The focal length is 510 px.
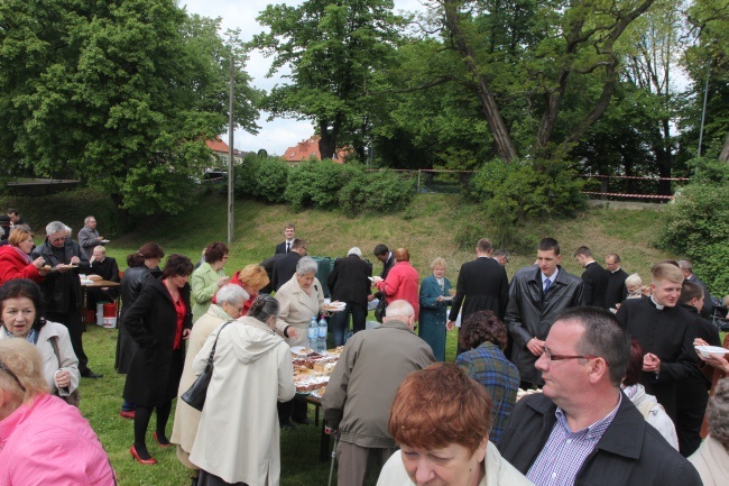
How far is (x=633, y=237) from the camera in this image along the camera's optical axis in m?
16.4

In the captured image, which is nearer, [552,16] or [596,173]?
[552,16]

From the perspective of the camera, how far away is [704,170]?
646 inches

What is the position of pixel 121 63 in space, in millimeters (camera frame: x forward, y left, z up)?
(21359, 10087, 7455)

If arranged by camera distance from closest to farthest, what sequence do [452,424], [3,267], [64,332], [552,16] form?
1. [452,424]
2. [64,332]
3. [3,267]
4. [552,16]

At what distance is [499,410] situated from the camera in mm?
3275

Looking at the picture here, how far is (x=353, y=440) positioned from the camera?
3445 mm

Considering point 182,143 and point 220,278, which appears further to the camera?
point 182,143

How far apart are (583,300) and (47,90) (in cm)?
2091

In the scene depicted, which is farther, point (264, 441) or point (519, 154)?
point (519, 154)

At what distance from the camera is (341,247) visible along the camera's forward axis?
20594mm

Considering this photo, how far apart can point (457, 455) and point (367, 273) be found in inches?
248

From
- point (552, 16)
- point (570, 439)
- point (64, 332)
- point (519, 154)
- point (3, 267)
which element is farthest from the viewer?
point (519, 154)

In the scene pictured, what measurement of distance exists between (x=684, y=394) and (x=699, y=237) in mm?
13023

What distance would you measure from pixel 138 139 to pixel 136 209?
3505 millimetres

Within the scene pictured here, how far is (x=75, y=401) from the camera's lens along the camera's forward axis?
3.71 m

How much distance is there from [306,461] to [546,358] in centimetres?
361

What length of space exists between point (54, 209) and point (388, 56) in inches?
732

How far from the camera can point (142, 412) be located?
4609 mm

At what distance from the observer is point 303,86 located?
2569 centimetres

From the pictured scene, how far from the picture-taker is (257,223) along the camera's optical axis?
2359cm

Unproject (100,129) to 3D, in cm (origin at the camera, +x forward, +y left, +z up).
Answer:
(2159, 1109, 476)

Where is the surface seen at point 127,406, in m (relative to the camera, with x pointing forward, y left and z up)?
(5.82, 2.69, -1.85)
